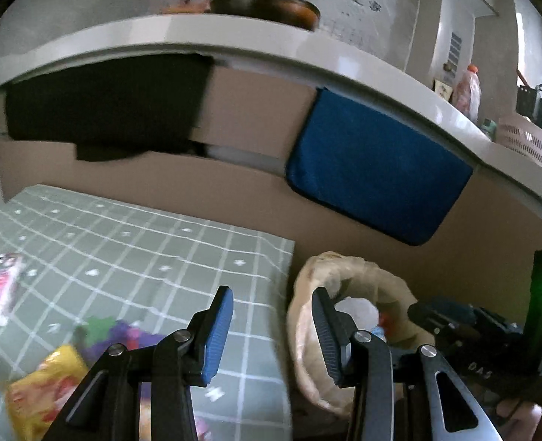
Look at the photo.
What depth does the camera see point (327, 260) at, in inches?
13.3
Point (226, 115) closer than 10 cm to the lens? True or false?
false
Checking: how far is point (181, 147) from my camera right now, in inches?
13.5
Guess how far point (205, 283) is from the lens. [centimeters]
27.9
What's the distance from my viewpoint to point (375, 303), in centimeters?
35.4
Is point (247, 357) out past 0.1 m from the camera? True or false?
true
